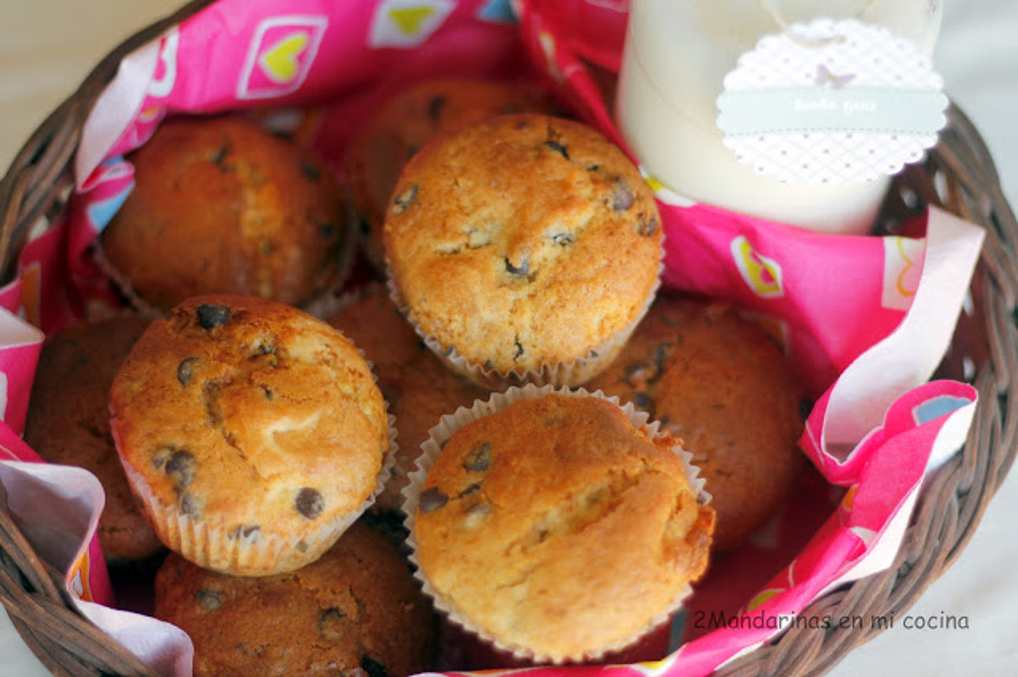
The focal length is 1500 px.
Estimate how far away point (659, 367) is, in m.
0.40
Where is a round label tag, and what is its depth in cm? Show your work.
Position in the image: (832, 104)
Endpoints: (719, 110), (945, 97)
Size in the image = sqrt((945 - 719)**2 + (110 - 97)**2) = 226 px
Real size ~ 5.3 cm
Depth = focal length * real size / size in the image = 1500 * 5.3 / 226 = 35.2 cm
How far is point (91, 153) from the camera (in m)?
0.39
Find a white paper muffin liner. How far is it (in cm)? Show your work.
Position in the image: (492, 409)
Endpoints: (431, 428), (667, 618)
Size in the image = sqrt((667 - 431)**2 + (618 - 428)**2) = 303 px
Real size ~ 7.4 cm
Depth = focal length * real size / size in the image = 1500 * 7.4 / 303 = 36.6 cm
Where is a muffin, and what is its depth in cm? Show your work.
Position in the image: (557, 523)
Endpoints: (411, 488), (707, 558)
Size in the image = sqrt((707 - 411)**2 + (558 - 488)**2) = 304 px
Real size ~ 6.7 cm
Depth = focal length * real size / size in the image = 1500 * 6.7 / 304 = 33.1 cm
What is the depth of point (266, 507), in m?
0.34
